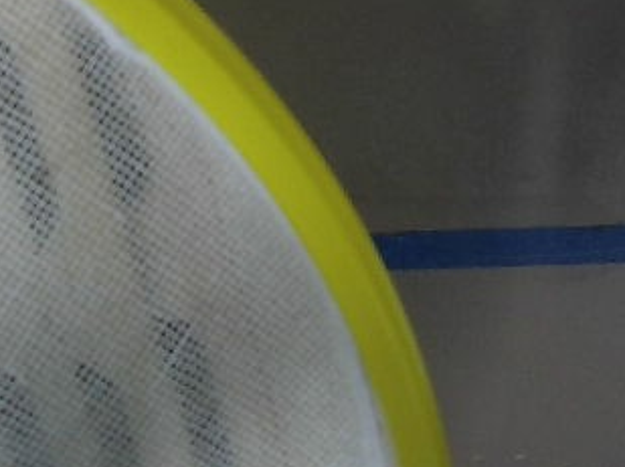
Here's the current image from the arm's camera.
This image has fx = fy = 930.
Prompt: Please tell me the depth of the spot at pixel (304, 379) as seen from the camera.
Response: About 5.4 in.

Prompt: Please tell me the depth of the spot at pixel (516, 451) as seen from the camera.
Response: About 10.1 in.

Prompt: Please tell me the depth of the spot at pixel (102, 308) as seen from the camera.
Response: About 5.4 in.

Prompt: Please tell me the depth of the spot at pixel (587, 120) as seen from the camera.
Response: About 9.3 in.

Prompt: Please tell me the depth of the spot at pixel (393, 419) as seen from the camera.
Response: About 5.3 in.

